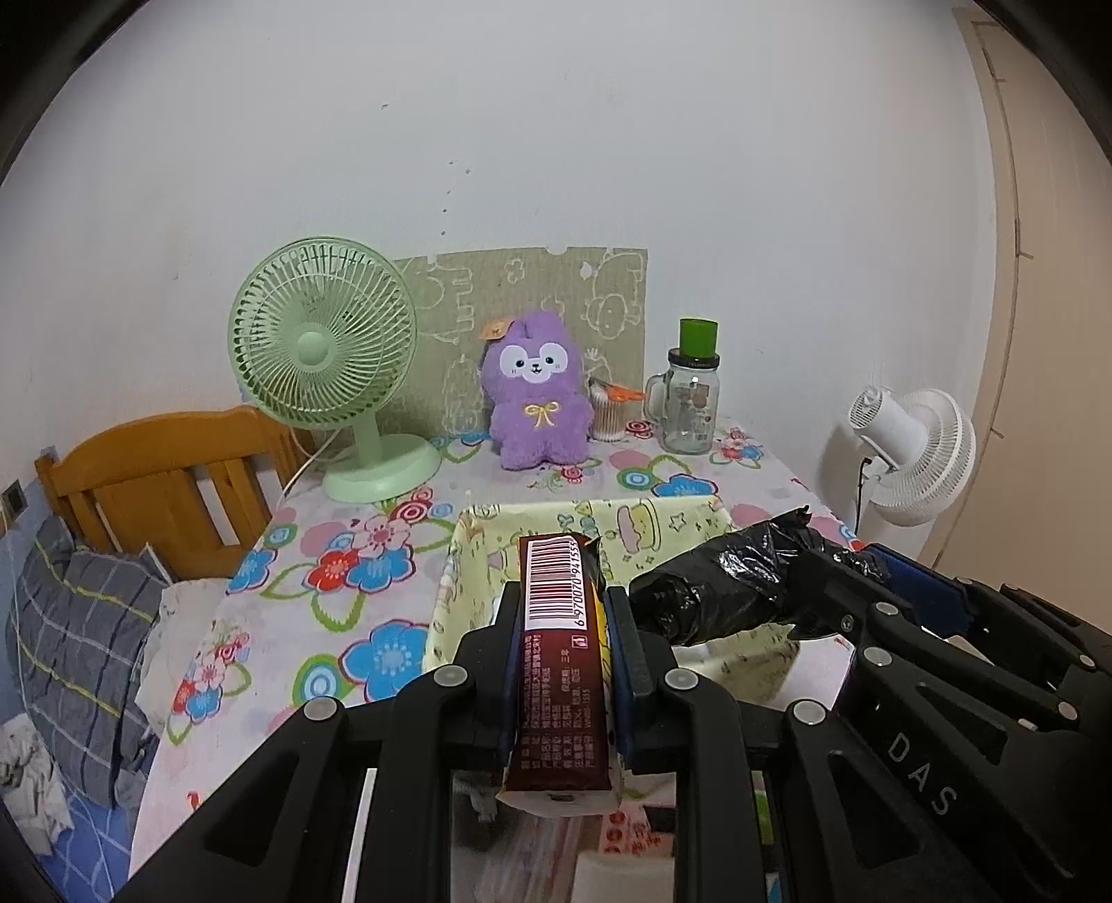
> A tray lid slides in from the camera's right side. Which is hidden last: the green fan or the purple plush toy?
the green fan
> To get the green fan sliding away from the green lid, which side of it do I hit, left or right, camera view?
right
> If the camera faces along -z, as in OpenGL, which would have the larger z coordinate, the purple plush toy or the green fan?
the green fan
